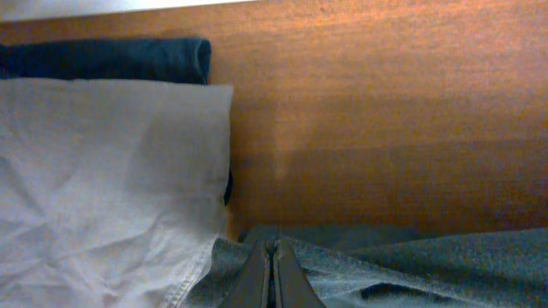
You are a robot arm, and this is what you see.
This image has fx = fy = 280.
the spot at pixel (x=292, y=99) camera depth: 262 mm
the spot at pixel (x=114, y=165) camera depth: 184 mm
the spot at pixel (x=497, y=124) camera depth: 250 mm
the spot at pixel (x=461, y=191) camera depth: 249 mm
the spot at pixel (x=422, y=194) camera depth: 251 mm
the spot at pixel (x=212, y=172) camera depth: 195 mm
